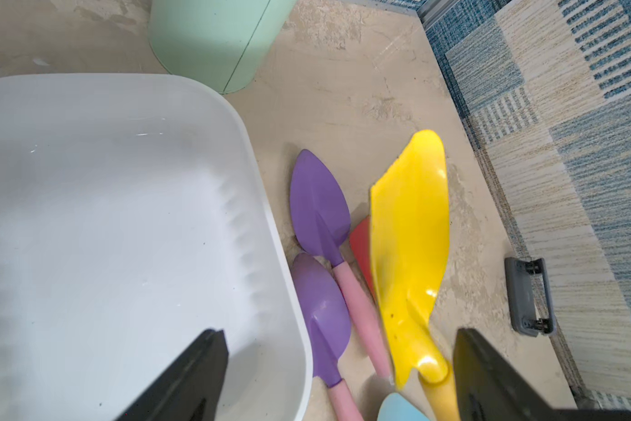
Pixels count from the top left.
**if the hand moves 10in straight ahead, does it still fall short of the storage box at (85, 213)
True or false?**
False

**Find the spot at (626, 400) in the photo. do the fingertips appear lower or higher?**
Higher

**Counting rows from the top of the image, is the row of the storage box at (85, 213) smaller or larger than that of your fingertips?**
Smaller

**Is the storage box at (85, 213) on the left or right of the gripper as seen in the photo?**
Left

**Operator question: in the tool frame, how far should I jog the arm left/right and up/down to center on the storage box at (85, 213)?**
Left 7.2in / down 1.4in

